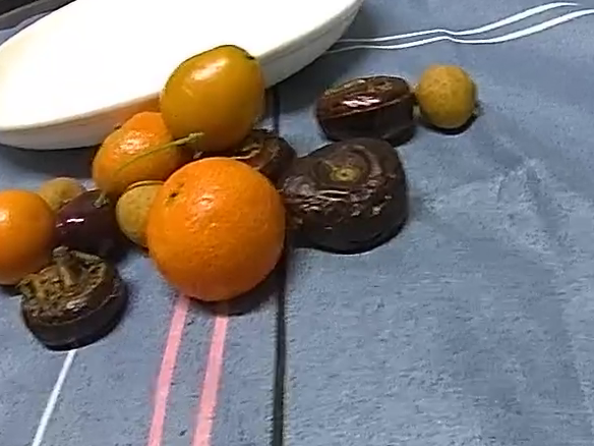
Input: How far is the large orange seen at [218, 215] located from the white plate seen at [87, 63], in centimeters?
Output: 26.8 cm
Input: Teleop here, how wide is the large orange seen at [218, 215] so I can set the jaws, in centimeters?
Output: 4.3 cm
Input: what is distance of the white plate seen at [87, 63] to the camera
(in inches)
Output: 15.2 in
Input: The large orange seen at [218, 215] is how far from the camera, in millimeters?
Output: 179 mm
